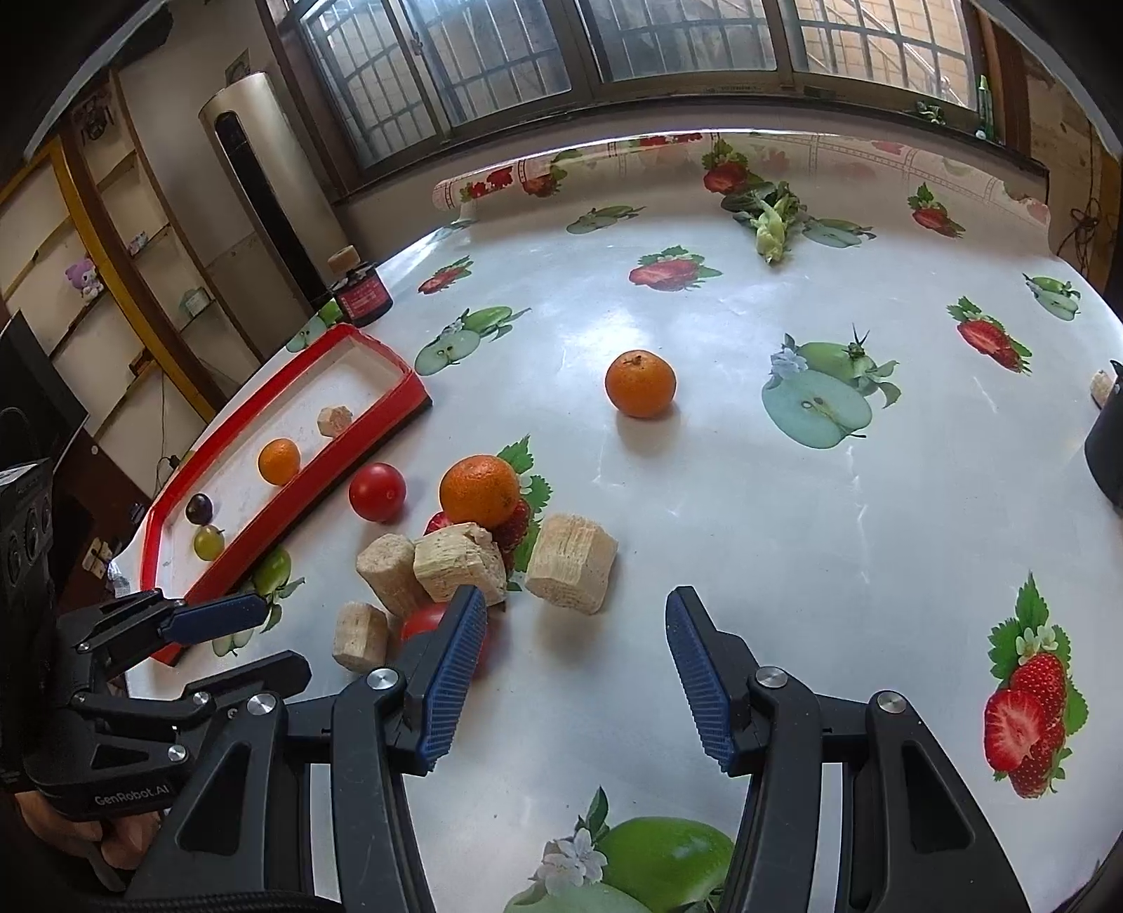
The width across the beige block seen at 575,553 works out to 2.9 cm.
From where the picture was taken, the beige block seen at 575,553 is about 15.4 cm away.
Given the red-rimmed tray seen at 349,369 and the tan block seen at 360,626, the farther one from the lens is the red-rimmed tray.
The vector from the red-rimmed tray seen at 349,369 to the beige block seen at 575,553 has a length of 32.1 cm.
